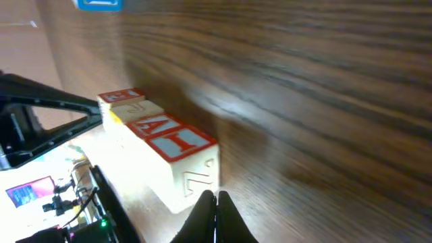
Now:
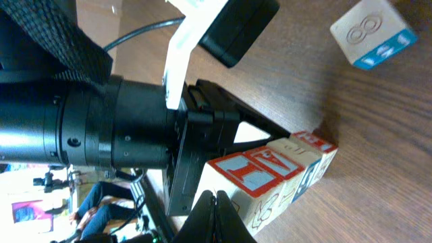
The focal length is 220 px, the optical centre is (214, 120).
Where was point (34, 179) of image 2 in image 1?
[44, 206]
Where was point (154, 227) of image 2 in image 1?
[105, 213]
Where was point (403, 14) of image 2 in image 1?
out of view
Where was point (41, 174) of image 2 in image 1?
[50, 200]
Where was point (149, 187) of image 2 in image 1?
[102, 180]
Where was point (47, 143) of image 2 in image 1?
out of view
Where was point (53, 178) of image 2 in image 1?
[61, 200]
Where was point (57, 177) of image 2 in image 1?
[65, 198]
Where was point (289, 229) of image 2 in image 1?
hidden
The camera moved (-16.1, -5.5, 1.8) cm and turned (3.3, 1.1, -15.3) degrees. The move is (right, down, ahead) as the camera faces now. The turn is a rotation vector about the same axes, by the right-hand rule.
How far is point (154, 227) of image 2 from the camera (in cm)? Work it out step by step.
Match in image 1: (105, 213)
Lens distortion: small
Corrected for the turn = (105, 213) rotated by (-3.3, -1.1, 15.3) degrees = (74, 195)
Disparity in x = 74 - 154 = -80 px
Pixels from centre = 74 - 214 = -140 px
Depth = (focal length × move right - pixels from centre × move ahead) / disparity = (220 × (-16.1) - (-140) × 1.8) / (-80) = (-3542 - (-252)) / (-80) = -3290 / (-80) = 41.1 cm
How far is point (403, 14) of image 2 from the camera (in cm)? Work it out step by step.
Match in image 1: out of view, so can't triangulate
Depth by eye ≈ 13.9 cm
